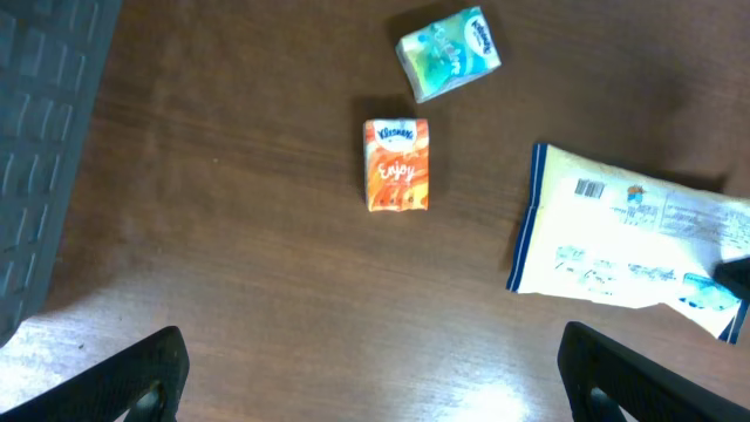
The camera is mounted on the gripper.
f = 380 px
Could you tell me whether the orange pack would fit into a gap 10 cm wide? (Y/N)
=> Y
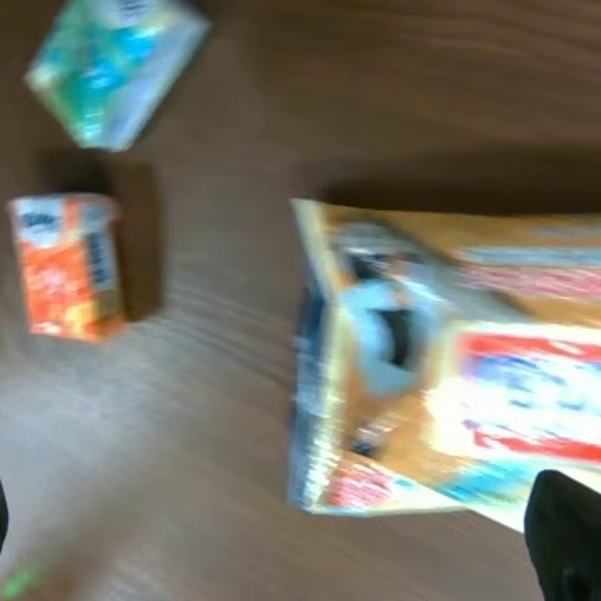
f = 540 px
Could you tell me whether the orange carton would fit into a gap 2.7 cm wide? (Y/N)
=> N
